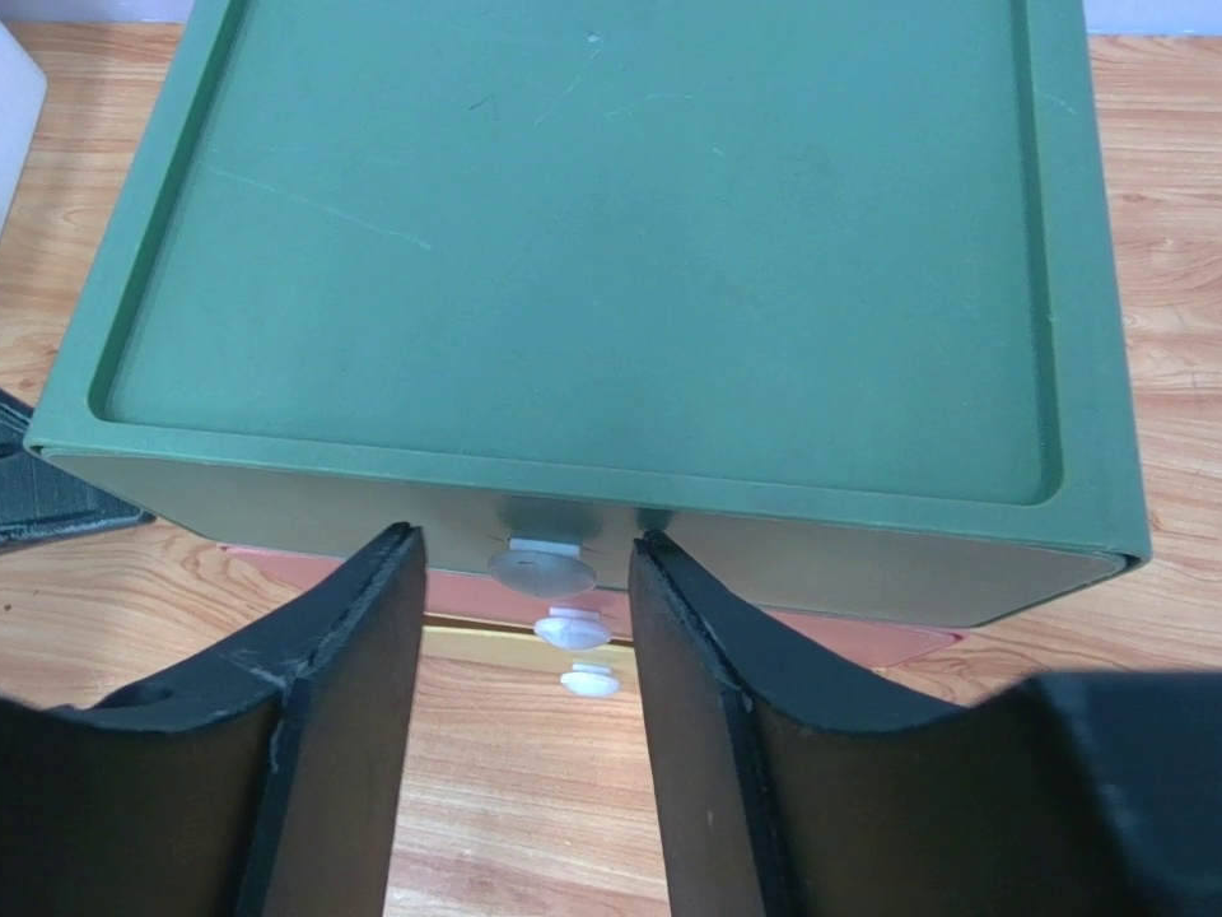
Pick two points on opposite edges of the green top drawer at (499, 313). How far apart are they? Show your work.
True size ~ 17.1 cm
Edges: (75, 313), (1119, 313)
Size in the image = 1119 - 75 = 1044 px
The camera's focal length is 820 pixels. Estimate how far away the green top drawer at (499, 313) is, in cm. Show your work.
Depth = focal length * true size / size in the image = 820 * 17.1 / 1044 = 13.4 cm
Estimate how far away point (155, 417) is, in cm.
13.8
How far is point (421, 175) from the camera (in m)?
0.15
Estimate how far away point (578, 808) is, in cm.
31.5
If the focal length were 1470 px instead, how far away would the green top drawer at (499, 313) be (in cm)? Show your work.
Depth = focal length * true size / size in the image = 1470 * 17.1 / 1044 = 24.1 cm
